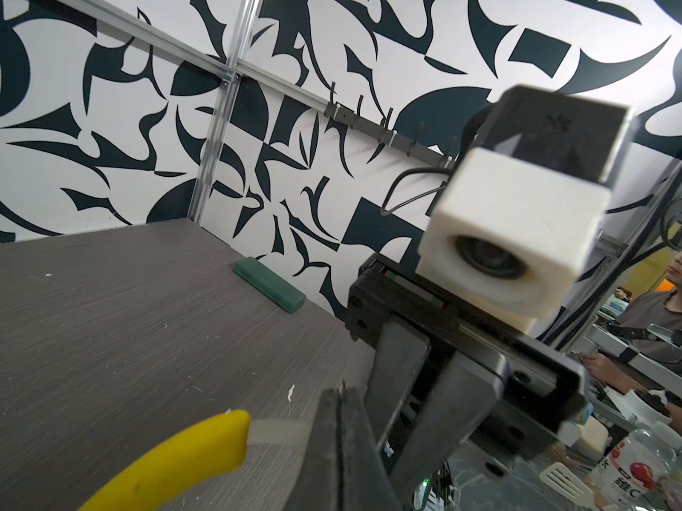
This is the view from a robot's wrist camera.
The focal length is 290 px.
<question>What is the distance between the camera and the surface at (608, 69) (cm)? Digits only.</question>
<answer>55.3</answer>
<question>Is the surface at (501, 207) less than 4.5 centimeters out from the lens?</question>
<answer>No</answer>
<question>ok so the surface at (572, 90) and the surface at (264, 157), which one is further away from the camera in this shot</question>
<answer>surface at (264, 157)</answer>
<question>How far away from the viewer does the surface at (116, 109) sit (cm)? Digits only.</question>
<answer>58.8</answer>
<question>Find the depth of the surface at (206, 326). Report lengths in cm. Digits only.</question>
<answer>54.5</answer>
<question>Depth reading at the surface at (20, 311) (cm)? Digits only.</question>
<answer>41.4</answer>
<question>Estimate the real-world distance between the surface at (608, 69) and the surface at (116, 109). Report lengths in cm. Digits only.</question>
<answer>100.2</answer>
